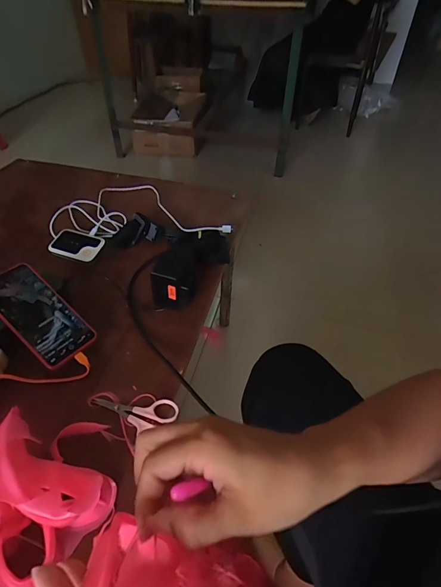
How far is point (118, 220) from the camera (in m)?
0.729
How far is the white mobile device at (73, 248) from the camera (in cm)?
65.7
